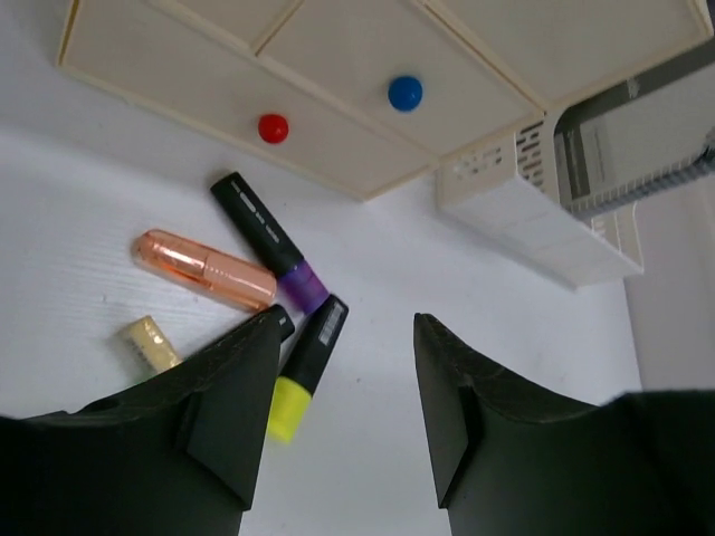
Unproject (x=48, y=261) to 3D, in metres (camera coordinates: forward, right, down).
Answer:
(0.213, -0.154, -0.006)

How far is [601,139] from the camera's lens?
43.3cm

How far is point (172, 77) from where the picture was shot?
238 millimetres

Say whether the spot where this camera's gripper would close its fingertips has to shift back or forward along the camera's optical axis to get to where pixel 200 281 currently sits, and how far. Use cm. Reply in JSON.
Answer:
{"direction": "forward", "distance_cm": 10.4}

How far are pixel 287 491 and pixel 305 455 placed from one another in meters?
0.024

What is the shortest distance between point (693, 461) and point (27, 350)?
0.246 metres

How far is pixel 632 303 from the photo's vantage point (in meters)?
0.766

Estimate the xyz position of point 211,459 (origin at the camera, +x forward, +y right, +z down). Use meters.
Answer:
(0.085, -0.029, 0.036)

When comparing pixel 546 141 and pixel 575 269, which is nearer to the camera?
pixel 546 141

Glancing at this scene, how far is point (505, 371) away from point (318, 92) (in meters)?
0.205

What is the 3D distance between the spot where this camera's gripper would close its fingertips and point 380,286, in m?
0.217

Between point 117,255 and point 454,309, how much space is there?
0.971 ft

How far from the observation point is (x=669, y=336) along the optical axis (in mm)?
715

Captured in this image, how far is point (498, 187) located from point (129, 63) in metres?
0.301

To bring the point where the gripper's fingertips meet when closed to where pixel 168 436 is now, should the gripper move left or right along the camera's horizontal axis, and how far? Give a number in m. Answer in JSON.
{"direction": "left", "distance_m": 0.024}

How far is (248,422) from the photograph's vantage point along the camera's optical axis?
0.110 meters

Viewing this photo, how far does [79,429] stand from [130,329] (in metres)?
0.189

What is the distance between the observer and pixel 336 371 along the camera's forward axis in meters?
0.315

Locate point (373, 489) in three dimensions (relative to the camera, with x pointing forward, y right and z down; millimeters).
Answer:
(314, 9, 155)

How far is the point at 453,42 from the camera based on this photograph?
0.212m

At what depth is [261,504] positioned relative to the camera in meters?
0.257

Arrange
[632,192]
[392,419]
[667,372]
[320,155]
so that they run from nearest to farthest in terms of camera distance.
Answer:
1. [320,155]
2. [392,419]
3. [632,192]
4. [667,372]

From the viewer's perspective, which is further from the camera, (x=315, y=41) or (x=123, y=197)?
(x=123, y=197)

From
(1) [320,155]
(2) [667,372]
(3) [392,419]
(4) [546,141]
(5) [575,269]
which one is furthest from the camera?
(2) [667,372]

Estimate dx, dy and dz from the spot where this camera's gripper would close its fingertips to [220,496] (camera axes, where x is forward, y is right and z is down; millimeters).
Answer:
(-60, -23, 30)

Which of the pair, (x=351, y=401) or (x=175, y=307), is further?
(x=351, y=401)

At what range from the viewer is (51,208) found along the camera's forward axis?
0.219 meters
